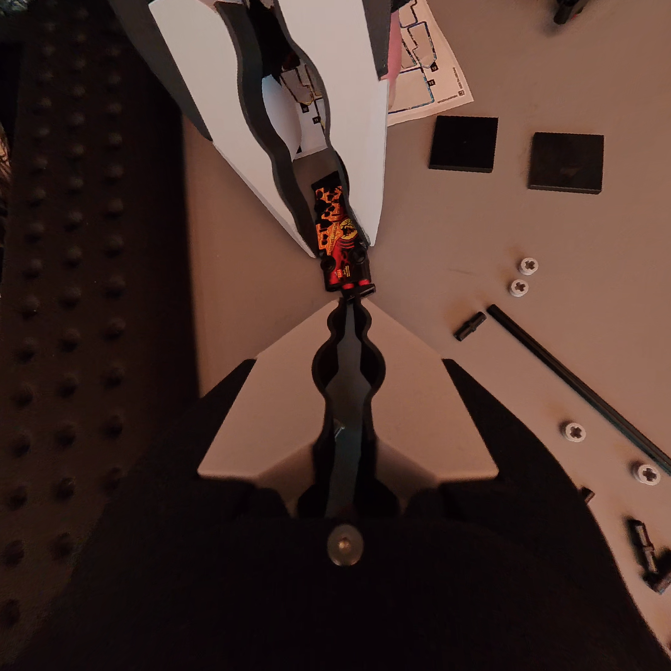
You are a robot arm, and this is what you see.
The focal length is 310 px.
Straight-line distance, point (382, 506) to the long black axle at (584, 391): 9.8 cm.
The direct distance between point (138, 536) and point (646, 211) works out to 21.9 cm.
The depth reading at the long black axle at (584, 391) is 12.5 cm.
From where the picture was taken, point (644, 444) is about 11.8 cm away.
